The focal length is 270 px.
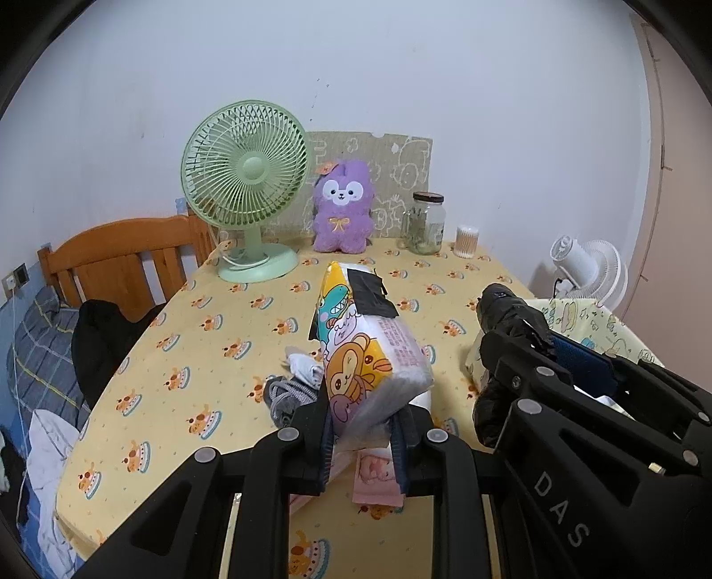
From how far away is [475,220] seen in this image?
69.5cm

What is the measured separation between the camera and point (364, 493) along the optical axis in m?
0.178

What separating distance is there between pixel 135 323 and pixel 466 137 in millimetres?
1162

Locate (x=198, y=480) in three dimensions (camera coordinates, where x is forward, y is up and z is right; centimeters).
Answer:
(5.2, -4.4, -4.2)

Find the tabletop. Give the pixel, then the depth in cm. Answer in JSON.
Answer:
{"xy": [201, 356], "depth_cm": 30.5}

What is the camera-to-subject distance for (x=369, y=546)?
144mm

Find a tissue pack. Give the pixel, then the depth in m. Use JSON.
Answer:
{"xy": [370, 352], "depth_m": 0.083}

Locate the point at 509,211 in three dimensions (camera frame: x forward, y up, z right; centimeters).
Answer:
(68.3, 29.4, 44.3)

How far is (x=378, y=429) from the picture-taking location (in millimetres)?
90

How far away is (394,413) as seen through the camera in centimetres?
8.8

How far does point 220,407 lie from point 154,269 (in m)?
0.674

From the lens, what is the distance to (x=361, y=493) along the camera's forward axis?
0.585 ft

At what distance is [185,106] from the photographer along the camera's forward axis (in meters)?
0.442

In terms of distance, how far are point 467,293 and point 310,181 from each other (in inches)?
17.68

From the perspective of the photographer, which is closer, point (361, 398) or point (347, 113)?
point (361, 398)

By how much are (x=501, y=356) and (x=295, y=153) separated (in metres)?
0.427

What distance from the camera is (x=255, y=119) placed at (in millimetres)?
314

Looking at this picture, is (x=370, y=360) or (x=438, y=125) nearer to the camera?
(x=370, y=360)

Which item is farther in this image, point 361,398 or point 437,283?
point 437,283
